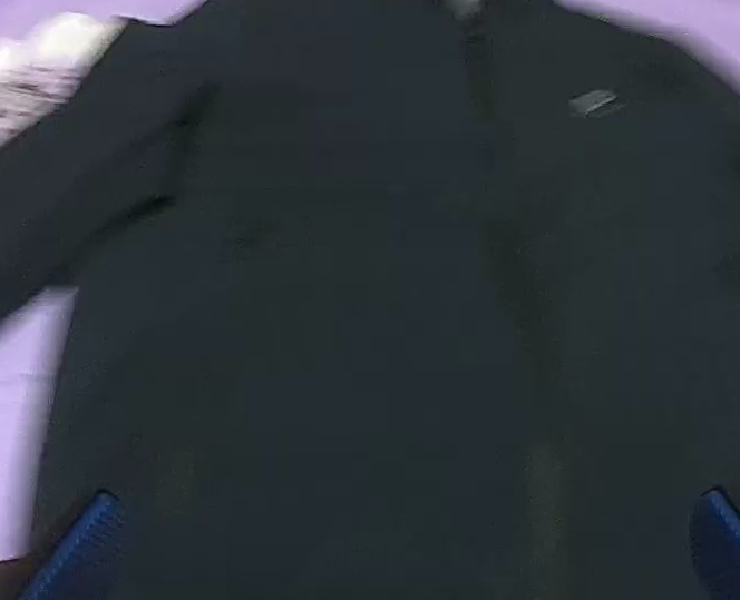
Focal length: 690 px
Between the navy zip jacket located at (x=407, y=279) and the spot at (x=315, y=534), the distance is 166 millimeters.
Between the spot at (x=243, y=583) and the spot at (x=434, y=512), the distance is 96 millimeters.
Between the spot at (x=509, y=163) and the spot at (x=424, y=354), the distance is 187 millimeters.
